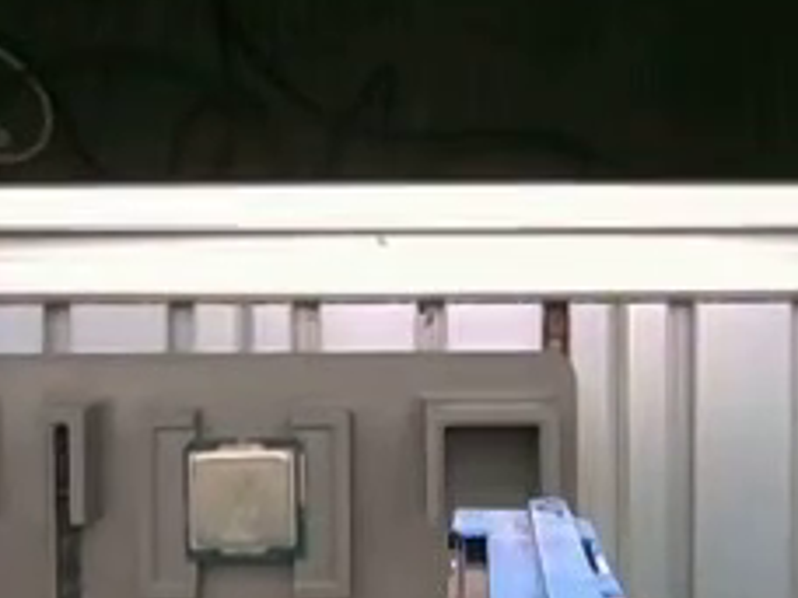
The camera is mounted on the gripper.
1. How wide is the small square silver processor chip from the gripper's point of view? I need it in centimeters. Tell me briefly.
3.4 cm wide.
